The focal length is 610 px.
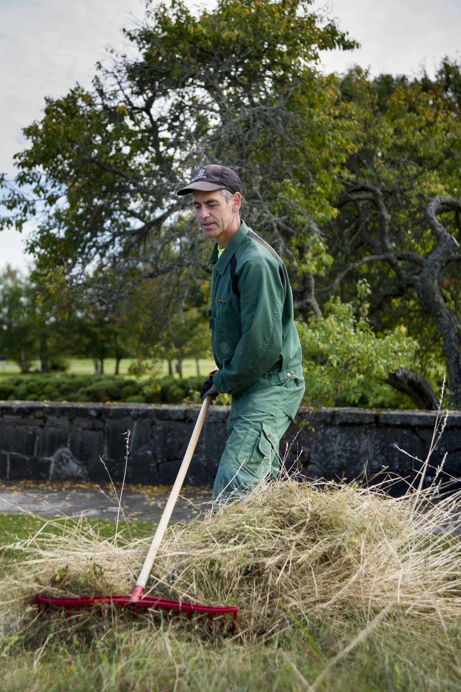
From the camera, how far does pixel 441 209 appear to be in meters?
9.54

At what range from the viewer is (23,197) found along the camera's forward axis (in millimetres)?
8008

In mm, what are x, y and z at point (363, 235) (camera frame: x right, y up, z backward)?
(2145, 1788, -9789)

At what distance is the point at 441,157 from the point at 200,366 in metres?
36.3

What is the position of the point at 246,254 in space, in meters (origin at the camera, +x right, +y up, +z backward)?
(0.08, 0.44, -2.94)

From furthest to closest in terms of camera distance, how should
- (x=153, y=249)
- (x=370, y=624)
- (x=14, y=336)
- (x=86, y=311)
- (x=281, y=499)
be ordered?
(x=14, y=336), (x=86, y=311), (x=153, y=249), (x=281, y=499), (x=370, y=624)

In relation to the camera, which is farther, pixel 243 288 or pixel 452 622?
pixel 243 288

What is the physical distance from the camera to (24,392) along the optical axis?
11.9m

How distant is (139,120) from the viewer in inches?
310

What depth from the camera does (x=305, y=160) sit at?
757 cm

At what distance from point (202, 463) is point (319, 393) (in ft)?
4.43

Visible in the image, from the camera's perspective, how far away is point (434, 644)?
2.08 metres

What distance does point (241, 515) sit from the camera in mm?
2475

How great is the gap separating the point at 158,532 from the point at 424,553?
1118 mm

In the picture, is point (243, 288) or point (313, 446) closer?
point (243, 288)

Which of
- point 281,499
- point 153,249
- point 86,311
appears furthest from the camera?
point 86,311

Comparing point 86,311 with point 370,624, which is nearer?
point 370,624

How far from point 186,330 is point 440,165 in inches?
283

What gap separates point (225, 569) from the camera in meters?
2.25

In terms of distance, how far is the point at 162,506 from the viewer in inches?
210

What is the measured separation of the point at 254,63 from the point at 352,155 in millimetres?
3106

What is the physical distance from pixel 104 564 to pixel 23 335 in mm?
27289

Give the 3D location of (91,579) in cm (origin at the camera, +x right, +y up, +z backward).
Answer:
(-51, -85, -222)
